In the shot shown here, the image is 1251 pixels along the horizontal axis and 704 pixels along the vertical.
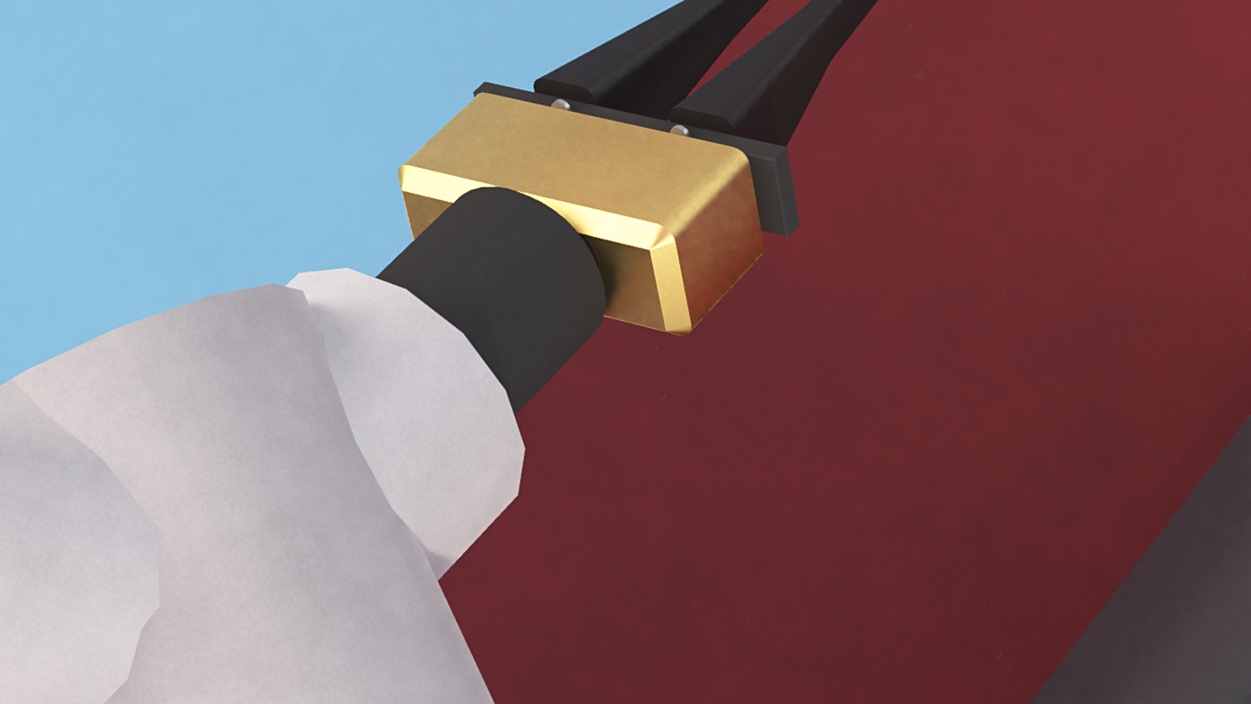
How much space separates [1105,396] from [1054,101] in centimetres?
17.7

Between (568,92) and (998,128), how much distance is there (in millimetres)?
1298

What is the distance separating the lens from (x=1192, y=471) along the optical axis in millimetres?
2125

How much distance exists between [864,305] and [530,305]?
1332 mm

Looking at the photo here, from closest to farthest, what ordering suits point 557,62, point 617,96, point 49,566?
point 49,566 → point 617,96 → point 557,62

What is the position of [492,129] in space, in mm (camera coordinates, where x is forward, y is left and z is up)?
(869, 31, 52)

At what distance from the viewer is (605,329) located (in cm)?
214.0

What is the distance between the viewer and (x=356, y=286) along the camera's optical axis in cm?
79.3

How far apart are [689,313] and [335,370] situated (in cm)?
10.0

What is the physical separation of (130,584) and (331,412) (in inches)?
2.36

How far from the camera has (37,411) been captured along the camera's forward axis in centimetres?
73.5

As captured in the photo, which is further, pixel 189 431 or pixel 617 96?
pixel 617 96

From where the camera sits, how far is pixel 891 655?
6.920ft

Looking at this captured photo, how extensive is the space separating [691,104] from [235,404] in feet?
0.557

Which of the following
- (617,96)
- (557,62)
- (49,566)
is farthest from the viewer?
(557,62)

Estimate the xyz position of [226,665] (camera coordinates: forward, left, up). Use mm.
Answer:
(726, 79, -62)

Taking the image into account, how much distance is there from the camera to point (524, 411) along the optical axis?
6.998 ft

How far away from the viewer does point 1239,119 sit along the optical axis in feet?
7.077

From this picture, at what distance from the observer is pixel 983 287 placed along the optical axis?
214.2cm

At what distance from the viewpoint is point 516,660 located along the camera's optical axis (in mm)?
2110

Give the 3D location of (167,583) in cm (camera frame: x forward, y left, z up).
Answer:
(72.9, 9.1, -4.6)

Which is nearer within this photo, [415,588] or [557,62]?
[415,588]

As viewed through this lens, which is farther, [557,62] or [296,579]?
[557,62]
